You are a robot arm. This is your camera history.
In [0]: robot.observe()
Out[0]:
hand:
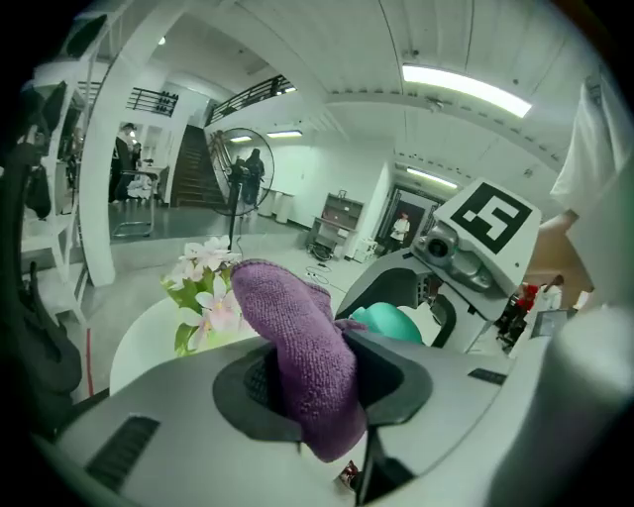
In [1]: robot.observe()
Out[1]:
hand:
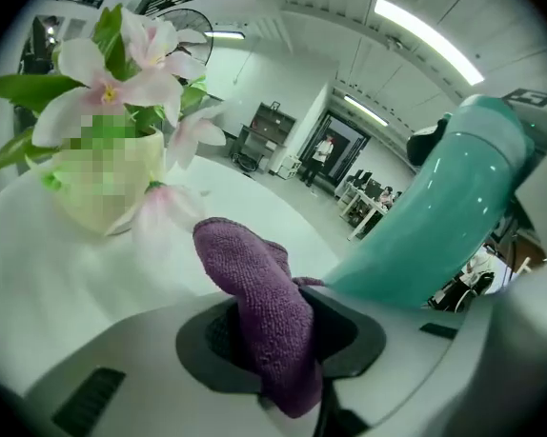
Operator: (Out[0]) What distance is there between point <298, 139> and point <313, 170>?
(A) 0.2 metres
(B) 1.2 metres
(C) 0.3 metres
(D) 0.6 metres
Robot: B
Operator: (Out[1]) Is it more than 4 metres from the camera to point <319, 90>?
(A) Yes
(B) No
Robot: B
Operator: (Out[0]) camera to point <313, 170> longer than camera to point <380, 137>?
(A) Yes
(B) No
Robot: A
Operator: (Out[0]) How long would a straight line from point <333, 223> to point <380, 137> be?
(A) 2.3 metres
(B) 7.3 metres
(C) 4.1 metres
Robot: A
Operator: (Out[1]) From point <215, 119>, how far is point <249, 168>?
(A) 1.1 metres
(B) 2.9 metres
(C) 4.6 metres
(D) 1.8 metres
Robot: D
